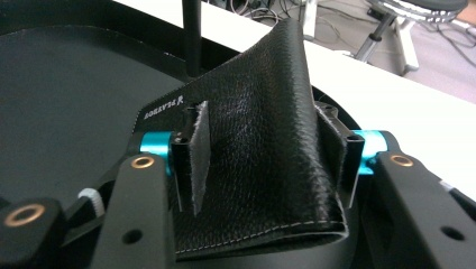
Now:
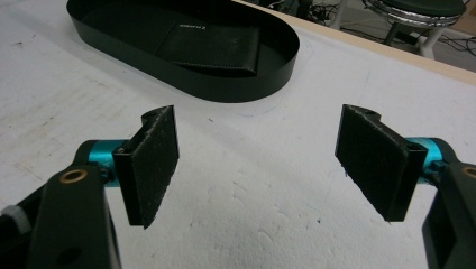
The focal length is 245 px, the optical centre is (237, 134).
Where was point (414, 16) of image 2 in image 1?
[413, 9]
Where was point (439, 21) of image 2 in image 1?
[439, 16]
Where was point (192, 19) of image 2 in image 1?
[156, 73]
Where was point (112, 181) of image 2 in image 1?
on the gripper
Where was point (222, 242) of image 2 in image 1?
out of view
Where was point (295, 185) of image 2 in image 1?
out of view
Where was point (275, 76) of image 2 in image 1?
out of view
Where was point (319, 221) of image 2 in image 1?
out of view
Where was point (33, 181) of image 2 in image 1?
out of view
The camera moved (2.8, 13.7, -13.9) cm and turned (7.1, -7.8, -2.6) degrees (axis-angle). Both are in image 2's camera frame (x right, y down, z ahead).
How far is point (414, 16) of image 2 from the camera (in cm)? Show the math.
In image 1: (413, 9)
Lens distortion: small
Without the rotation = (413, 9) rotated by (-7.1, 7.8, 2.6) degrees = (463, 42)
Parallax in x = 463 − 414 = 49 px
Pixels from centre = 463 − 237 = 226 px
Depth = (focal length × move right − pixels from centre × move ahead) ÷ parallax = (245 × 2.8 − 226 × (-13.9)) ÷ 49 = (686 − (-3141.4)) ÷ 49 = 3827.4 ÷ 49 = 78.1 cm
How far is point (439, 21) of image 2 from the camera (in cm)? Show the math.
In image 1: (439, 16)
Lens distortion: small
Without the rotation = (439, 16) rotated by (-7.1, 7.8, 2.6) degrees = (494, 49)
Parallax in x = 494 − 439 = 55 px
Pixels from centre = 494 − 237 = 257 px
Depth = (focal length × move right − pixels from centre × move ahead) ÷ parallax = (245 × 2.8 − 257 × (-13.9)) ÷ 55 = (686 − (-3572.3)) ÷ 55 = 4258.3 ÷ 55 = 77.4 cm
